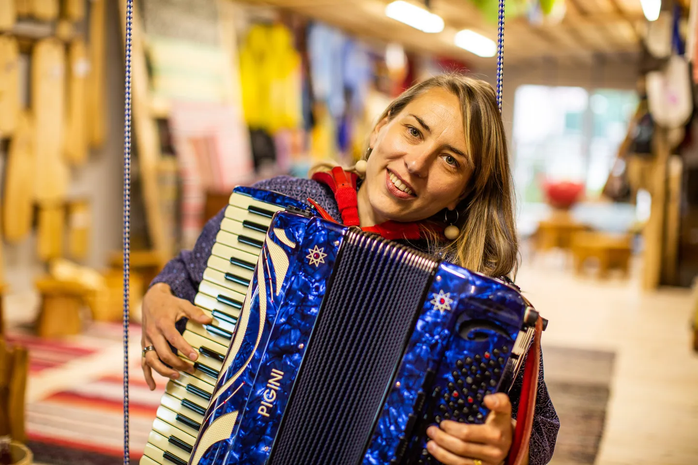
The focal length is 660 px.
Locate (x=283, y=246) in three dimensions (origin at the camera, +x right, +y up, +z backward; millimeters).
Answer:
(-123, -26, -1239)

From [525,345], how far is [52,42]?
4.42m

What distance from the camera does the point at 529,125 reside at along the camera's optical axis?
1119 centimetres

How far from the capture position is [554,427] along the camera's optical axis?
1.36 metres

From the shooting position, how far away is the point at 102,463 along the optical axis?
2.44 m

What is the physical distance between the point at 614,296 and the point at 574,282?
0.69 metres

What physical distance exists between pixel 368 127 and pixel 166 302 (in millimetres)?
7290

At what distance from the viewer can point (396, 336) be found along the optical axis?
116cm

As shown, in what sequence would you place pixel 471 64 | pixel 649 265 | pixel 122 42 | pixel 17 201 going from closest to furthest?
pixel 17 201
pixel 122 42
pixel 649 265
pixel 471 64

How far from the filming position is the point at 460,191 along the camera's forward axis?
149cm

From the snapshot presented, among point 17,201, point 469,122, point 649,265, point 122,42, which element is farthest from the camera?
point 649,265

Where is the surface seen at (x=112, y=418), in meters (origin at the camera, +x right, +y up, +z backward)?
(-1.03, -0.81, -2.87)

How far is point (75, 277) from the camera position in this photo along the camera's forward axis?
4348 millimetres

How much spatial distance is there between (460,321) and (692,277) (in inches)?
255

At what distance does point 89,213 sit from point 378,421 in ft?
15.2

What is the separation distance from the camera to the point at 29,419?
2811 millimetres

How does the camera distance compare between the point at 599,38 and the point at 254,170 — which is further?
the point at 599,38

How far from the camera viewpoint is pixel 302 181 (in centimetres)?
170

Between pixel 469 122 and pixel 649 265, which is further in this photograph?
pixel 649 265

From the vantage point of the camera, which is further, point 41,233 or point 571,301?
point 571,301

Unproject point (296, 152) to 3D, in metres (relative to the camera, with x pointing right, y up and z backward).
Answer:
(-0.56, 0.86, -7.11)

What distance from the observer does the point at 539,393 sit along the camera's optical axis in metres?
1.37

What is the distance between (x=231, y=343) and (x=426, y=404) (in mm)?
389
